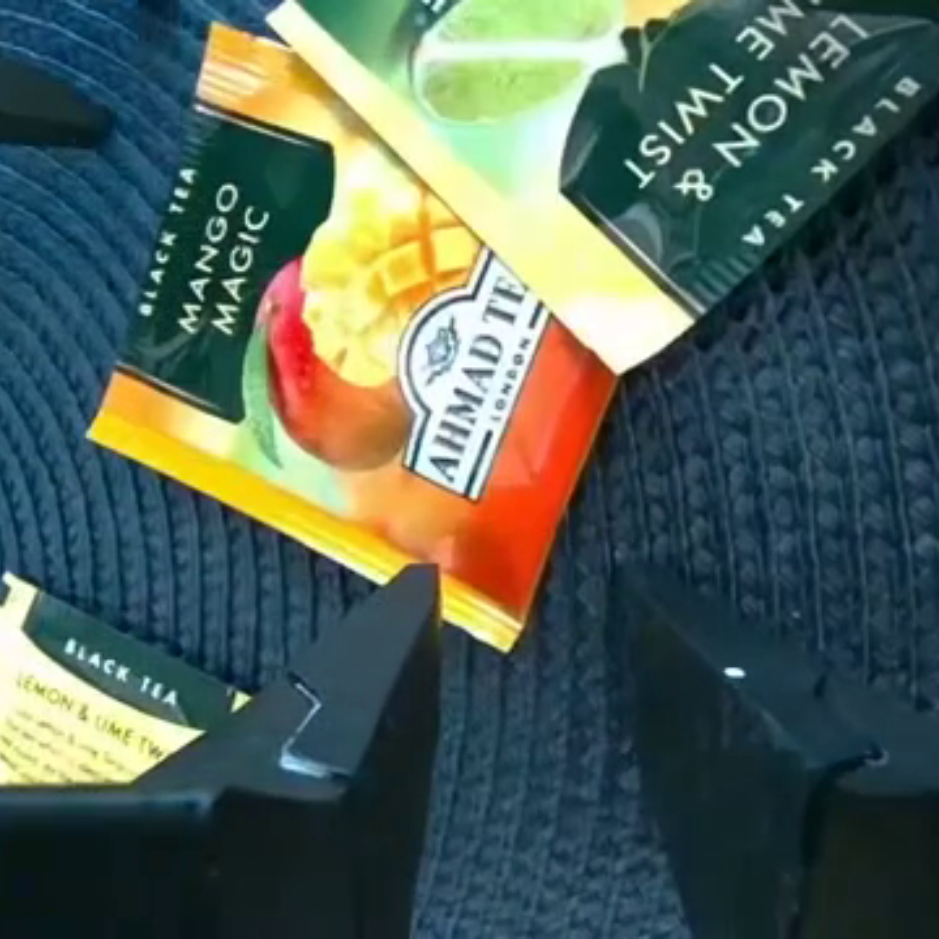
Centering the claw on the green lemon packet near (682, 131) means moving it 14 millimeters to the right and 58 millimeters up.
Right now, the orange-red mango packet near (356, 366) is 41 millimeters from the gripper tips.
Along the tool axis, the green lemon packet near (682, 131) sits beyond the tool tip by 9 millimeters.
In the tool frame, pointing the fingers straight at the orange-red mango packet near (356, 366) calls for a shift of 26 millimeters to the left and 28 millimeters up.
